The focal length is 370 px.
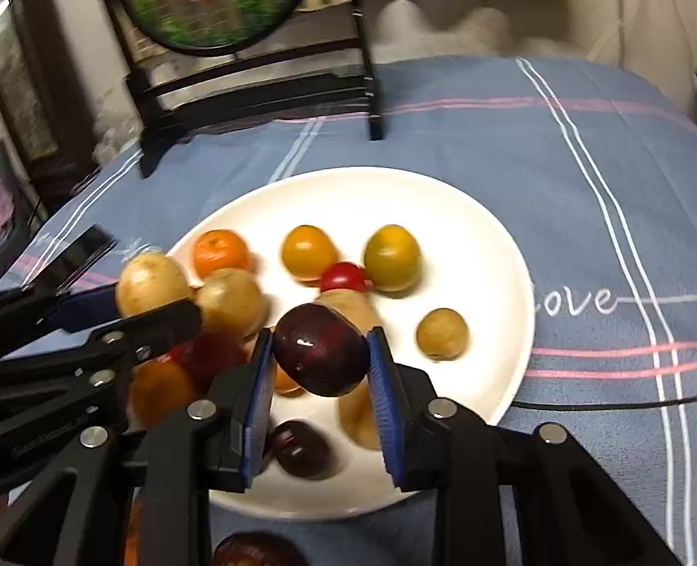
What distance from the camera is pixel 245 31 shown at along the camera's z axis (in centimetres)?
37.7

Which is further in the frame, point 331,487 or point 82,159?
point 82,159

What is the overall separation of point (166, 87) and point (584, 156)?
53.6 centimetres

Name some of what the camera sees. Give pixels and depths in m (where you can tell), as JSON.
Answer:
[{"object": "dark purple fruit", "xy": [322, 349], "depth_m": 0.101}, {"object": "black cable", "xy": [630, 406]}]

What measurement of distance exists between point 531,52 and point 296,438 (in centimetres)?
110.6

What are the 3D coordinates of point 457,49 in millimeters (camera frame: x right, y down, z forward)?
(321, -648, 868)

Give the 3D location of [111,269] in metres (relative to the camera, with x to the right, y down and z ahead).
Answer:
(-0.238, -0.008, 0.321)

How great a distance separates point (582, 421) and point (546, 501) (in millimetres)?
135

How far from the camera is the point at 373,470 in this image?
161 millimetres

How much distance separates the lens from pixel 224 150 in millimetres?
438

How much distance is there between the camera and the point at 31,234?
149.0 cm

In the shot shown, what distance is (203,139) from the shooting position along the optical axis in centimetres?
47.8

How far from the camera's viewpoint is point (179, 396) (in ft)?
0.547

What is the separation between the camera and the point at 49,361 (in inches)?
3.33

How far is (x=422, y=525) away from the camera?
0.145 m

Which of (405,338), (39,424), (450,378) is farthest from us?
(405,338)

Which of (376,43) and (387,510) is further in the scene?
(376,43)

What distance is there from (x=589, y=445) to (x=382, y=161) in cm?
31.0
